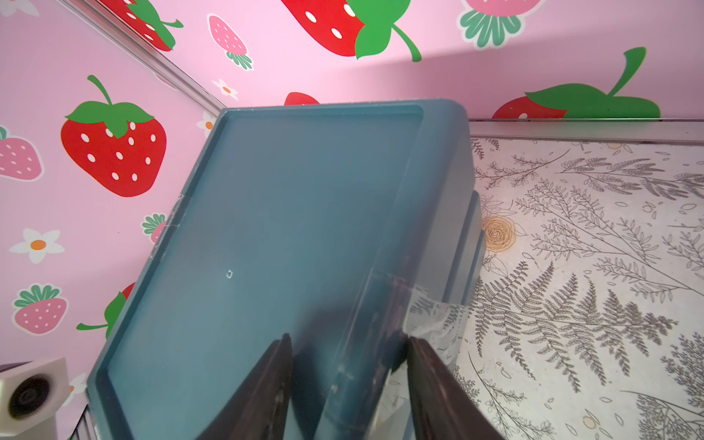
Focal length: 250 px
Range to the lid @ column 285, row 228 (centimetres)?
12.7 cm
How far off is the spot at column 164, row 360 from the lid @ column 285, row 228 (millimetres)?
102 mm
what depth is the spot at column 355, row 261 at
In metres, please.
0.103 m
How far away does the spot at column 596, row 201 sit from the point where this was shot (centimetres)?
24.2 cm
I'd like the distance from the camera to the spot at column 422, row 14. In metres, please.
0.257 m
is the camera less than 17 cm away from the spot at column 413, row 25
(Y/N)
N
